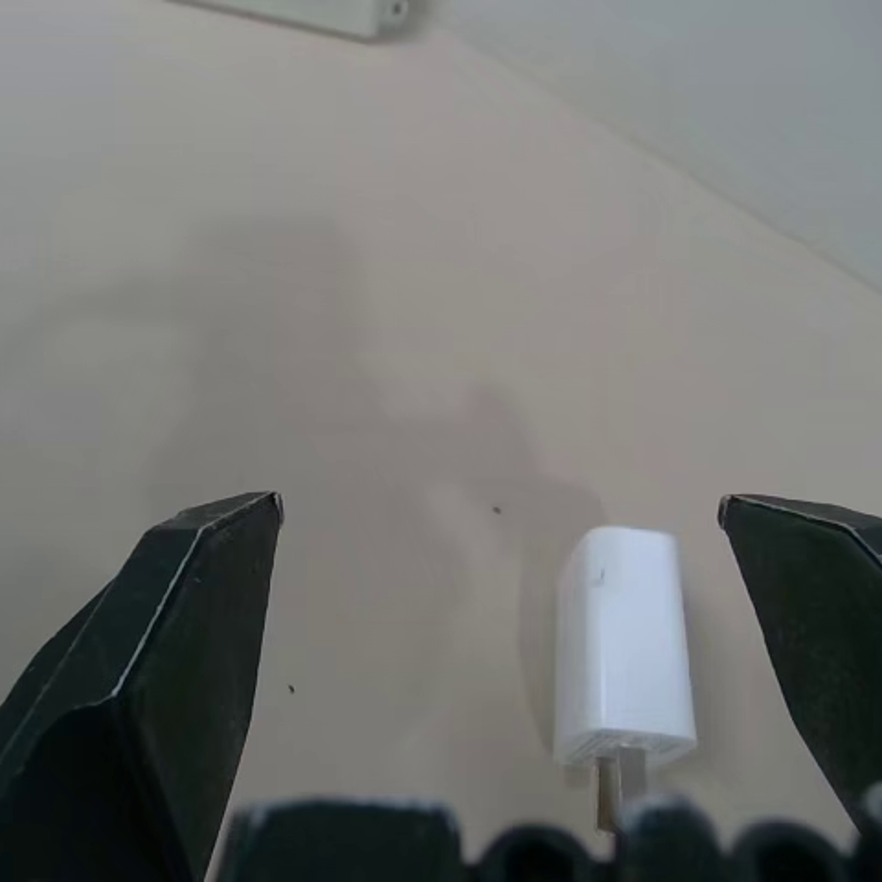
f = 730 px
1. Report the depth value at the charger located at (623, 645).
16 cm
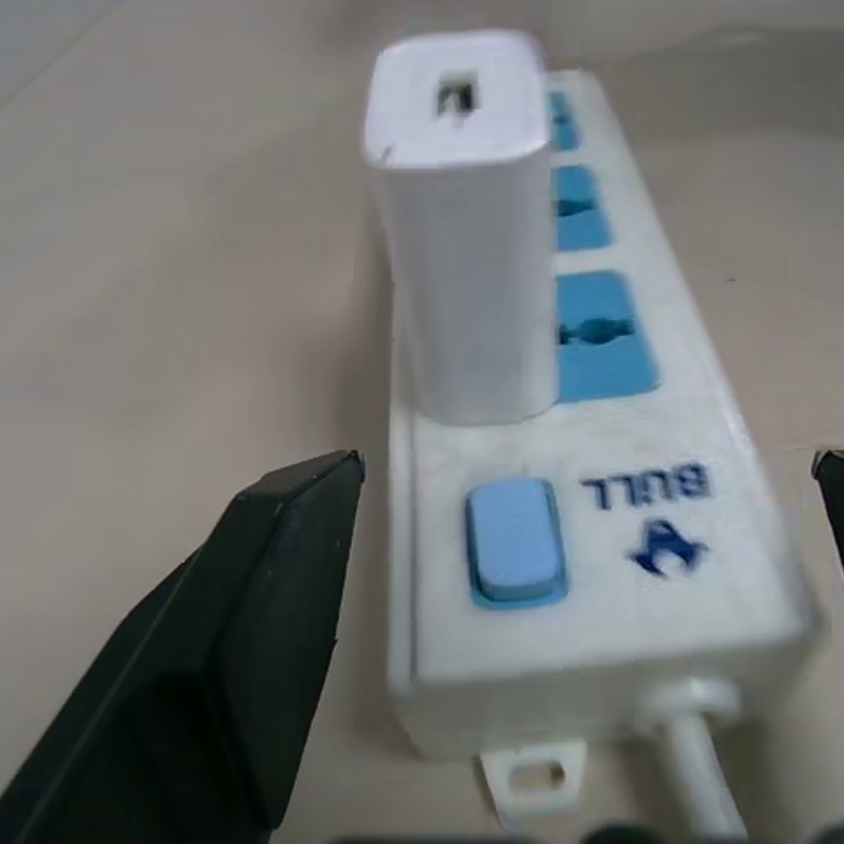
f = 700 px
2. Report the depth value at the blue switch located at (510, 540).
9 cm
